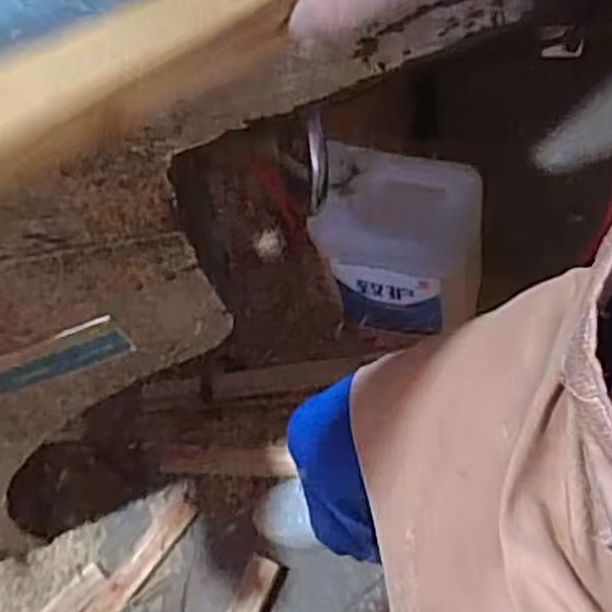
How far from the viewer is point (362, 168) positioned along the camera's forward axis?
0.997 meters

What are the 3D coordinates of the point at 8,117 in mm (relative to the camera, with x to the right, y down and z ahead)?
(-115, -75, 308)

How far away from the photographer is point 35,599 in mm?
1155

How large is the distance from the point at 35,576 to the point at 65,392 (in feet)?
1.538

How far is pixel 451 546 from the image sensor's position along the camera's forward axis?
2.099ft

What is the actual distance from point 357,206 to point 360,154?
7.8cm

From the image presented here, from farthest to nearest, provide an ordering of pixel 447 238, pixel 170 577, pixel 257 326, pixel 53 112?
pixel 257 326, pixel 170 577, pixel 447 238, pixel 53 112

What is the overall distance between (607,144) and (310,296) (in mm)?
602

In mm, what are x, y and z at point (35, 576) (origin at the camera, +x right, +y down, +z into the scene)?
(-373, 375, 1170)

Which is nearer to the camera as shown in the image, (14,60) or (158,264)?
(14,60)

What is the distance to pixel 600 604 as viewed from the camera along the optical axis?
1.873 feet

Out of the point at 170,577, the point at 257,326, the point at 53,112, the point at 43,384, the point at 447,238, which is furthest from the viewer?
the point at 257,326

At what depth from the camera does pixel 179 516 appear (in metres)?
1.166

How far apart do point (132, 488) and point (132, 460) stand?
0.134 ft

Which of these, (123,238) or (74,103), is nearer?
(74,103)

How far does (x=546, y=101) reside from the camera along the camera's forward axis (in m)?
1.302

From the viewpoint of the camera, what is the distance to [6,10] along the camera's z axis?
20.83 inches

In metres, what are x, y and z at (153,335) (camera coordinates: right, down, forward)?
(-0.145, 0.025, 0.772)

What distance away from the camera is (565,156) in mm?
1324

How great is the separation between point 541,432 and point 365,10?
1.239 feet

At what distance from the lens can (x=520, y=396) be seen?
2.036 ft

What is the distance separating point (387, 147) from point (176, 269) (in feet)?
2.489

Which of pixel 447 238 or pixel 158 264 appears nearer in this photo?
pixel 158 264
